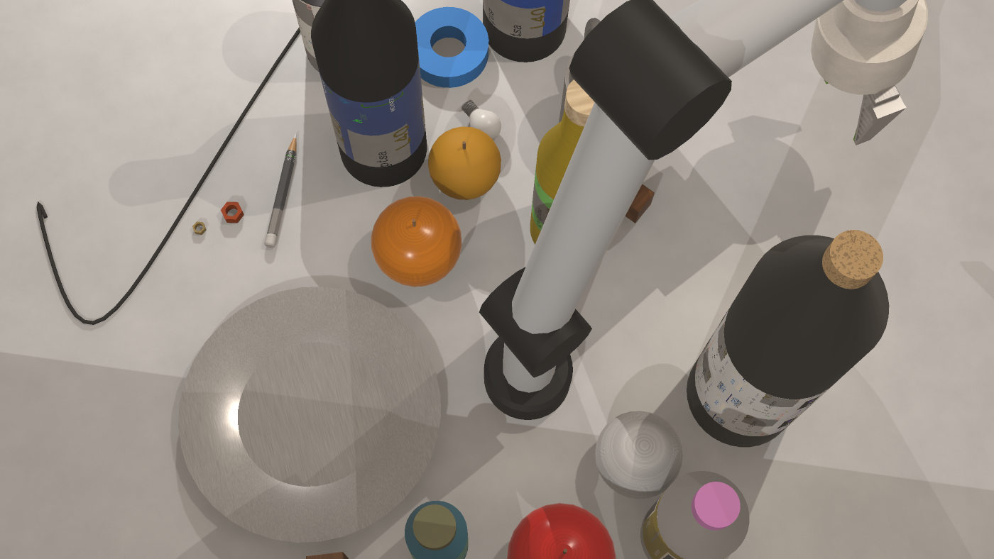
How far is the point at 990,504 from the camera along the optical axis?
3.020 ft

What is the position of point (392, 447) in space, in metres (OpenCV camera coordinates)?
(-0.082, 0.133, 0.920)

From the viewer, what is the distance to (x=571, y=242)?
67.2 cm

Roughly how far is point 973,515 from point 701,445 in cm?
21.7

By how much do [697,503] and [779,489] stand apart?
182 mm

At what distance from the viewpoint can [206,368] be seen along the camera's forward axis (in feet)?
3.073

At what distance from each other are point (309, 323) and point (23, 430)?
0.240 m

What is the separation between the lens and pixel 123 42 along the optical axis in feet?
3.455

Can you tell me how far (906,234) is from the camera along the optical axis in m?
0.999

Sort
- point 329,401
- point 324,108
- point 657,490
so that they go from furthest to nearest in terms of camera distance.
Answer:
point 324,108
point 329,401
point 657,490

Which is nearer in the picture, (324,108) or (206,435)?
(206,435)

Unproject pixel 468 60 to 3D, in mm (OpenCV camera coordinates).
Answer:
(-25, -193, 1030)

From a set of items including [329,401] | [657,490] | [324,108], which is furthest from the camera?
[324,108]

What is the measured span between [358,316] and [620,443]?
0.240 m

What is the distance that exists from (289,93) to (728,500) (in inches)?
20.90

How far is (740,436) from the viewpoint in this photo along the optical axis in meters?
0.902

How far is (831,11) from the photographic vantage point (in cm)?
80.5

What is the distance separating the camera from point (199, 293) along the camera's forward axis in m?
0.972

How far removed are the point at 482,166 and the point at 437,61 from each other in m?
0.128

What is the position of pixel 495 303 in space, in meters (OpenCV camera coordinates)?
(-0.001, 0.017, 0.791)

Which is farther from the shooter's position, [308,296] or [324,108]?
[324,108]

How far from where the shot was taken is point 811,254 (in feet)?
2.272

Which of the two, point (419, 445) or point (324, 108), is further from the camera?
point (324, 108)
